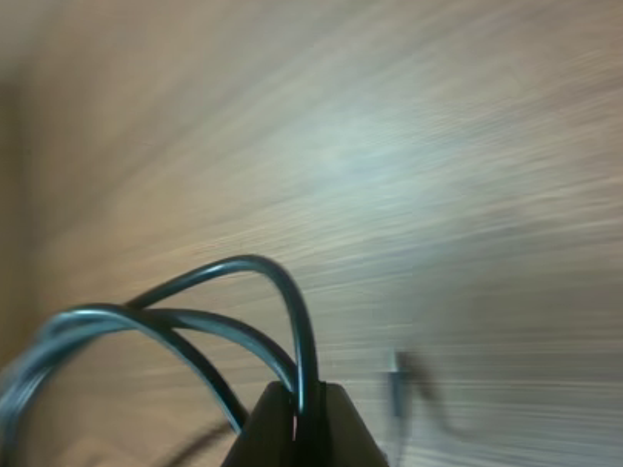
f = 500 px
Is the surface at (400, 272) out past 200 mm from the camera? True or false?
True.
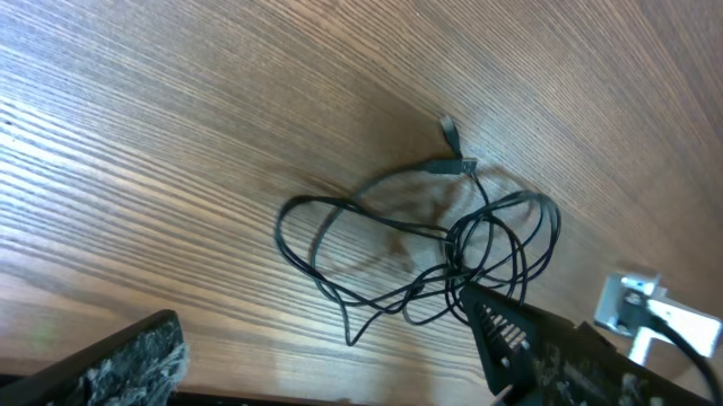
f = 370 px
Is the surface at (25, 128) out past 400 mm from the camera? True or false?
False.
